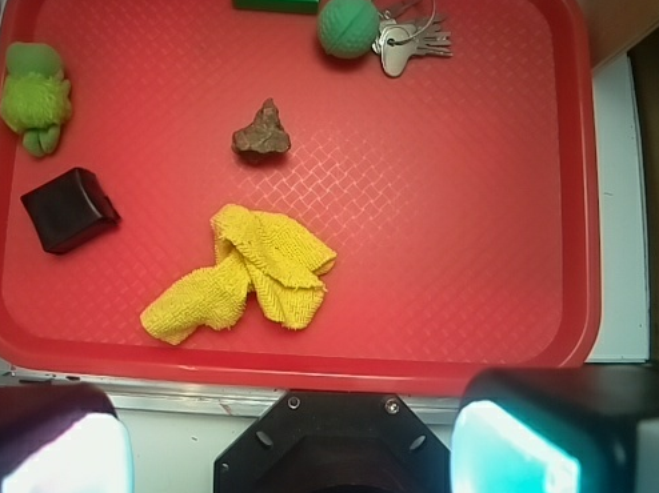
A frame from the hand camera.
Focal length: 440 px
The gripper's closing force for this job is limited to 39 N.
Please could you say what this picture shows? It shows a red tray holding a handful of small objects, seen from above with parts of a gripper at the bottom.
Which sits closer to the camera, the cloth seen at column 248, row 275 or the surface at column 648, row 208, in this frame? The cloth seen at column 248, row 275 sits closer.
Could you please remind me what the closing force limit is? 39 N
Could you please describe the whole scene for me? Several small items are spread out on a red surface with a raised rim, including a crumpled yellow cloth, a brown rock-like lump, a black box-like object and a fuzzy green toy. A ball, some keys and part of a green object are near the top. Dark gripper parts are visible along the bottom edge.
What distance is the tray seen at column 575, row 195 from the camera at? It's about 304 mm away.
Tell me the distance between the plush toy seen at column 32, row 97 and the tray seen at column 575, row 195. Roughly 363 mm in a straight line.
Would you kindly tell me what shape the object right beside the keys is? It is round, like a ball.
